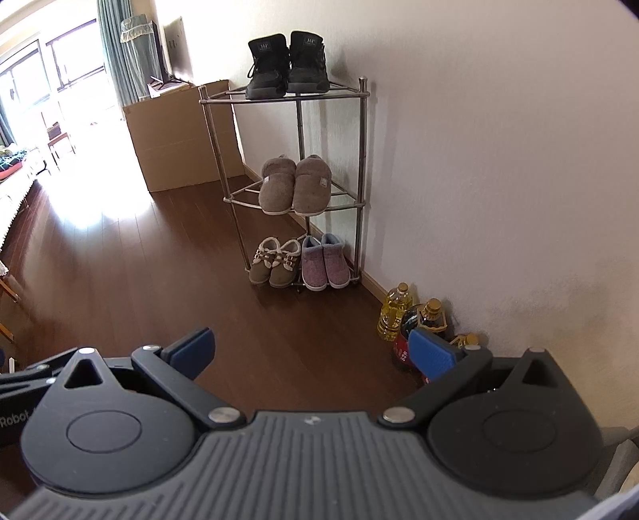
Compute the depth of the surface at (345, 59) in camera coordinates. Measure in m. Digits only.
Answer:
0.69
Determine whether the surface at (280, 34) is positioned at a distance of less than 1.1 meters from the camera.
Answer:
yes
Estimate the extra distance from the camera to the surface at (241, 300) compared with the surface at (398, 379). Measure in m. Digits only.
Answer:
0.28
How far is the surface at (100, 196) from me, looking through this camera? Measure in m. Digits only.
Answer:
2.03
